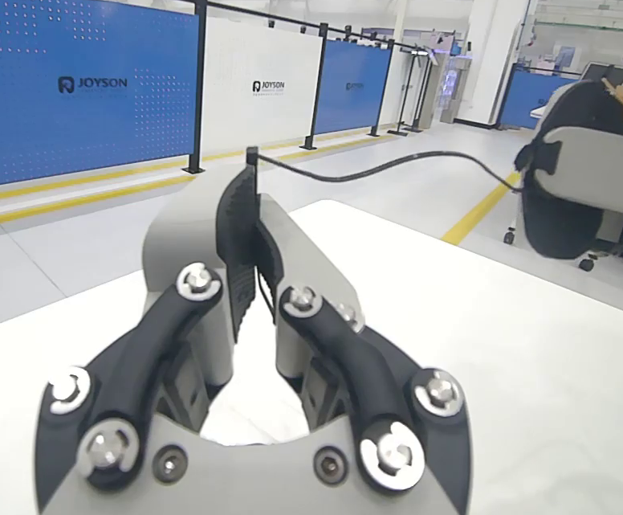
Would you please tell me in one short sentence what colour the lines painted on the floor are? The lines on the floor are yellow.
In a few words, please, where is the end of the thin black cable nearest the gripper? Between the gripper's fingers.
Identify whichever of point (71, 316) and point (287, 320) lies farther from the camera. Point (71, 316).
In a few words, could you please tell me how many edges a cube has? It has twelve edges.
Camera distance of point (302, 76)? 309.2 cm.
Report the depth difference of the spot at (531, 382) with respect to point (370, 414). 38.1 cm.
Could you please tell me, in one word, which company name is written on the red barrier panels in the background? Joyson, though the panels are blue and white rather than red.
